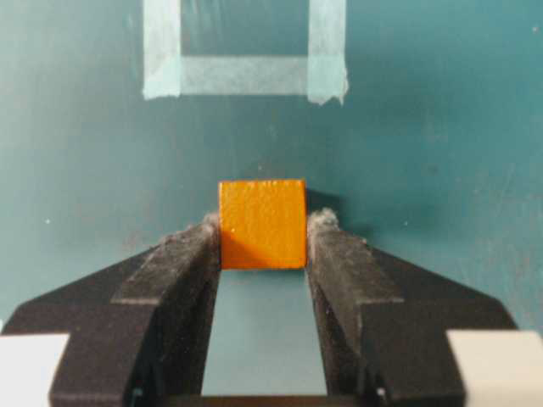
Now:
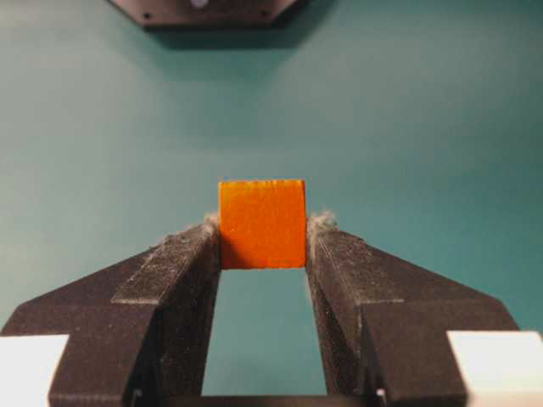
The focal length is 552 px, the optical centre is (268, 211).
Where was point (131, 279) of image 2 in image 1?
on the gripper
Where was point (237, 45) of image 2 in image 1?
out of view
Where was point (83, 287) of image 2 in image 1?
on the gripper
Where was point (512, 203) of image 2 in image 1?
out of view
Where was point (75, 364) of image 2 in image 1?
on the gripper
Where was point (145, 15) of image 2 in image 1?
out of view
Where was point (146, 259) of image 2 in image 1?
on the gripper
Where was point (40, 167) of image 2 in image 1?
out of view
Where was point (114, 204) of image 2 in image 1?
out of view
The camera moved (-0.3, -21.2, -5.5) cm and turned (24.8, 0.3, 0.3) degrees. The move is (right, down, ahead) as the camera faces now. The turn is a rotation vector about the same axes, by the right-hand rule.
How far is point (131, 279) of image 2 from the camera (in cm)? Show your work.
In image 1: it moves with the camera, so can't triangulate
Depth by eye ~ 10.3 cm
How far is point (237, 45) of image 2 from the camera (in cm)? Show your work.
In image 1: out of view, so can't triangulate
Depth by eye ~ 37.9 cm
